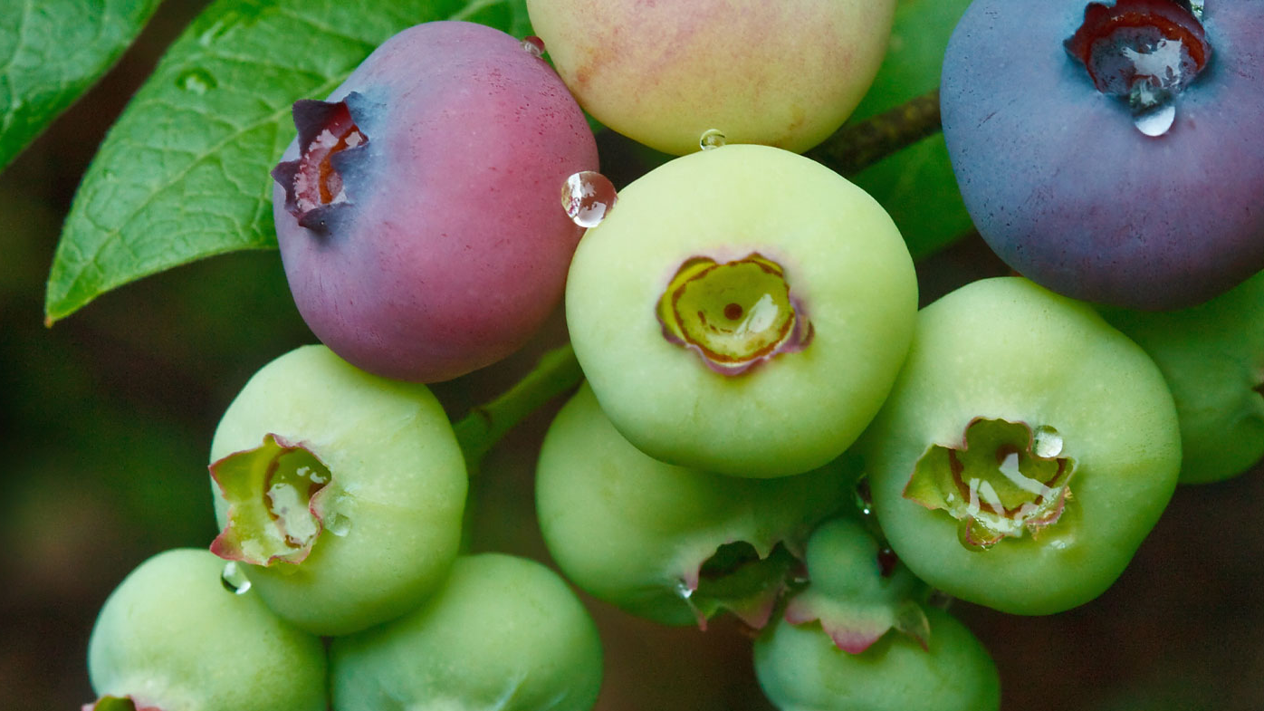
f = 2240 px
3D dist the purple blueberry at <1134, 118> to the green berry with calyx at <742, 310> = 0.015 m
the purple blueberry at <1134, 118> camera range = 0.078 m
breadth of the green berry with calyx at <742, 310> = 0.012 m
